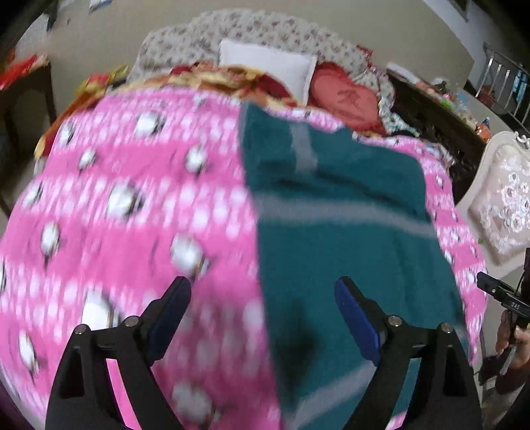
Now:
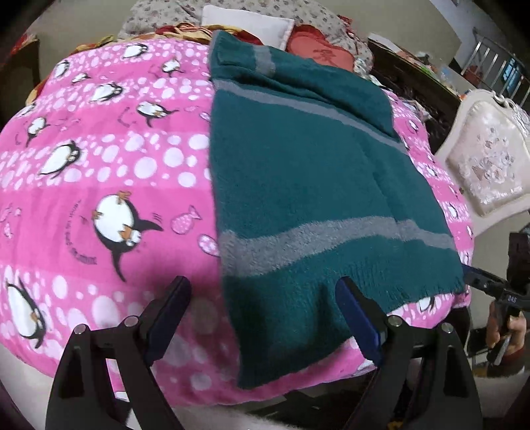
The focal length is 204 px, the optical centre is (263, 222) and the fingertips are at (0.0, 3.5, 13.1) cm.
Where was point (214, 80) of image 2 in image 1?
[253, 194]
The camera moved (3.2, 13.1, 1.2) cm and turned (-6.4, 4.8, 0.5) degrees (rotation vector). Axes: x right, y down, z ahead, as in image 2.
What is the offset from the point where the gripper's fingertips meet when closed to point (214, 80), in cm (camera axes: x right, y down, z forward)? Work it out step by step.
Match in image 1: (253, 194)
Lens distortion: too large to triangulate
Estimated depth ≈ 21.5 cm
Right of the camera ≈ -6.4 cm
Down from the camera ≈ -18.5 cm
From the fingertips = (right, down, depth) - fingertips = (-6.4, -18.5, 21.5) - (0.0, 3.5, 13.1) = (-6.4, -22.0, 8.4) cm
If I closed now, would that point be between the fingertips? no
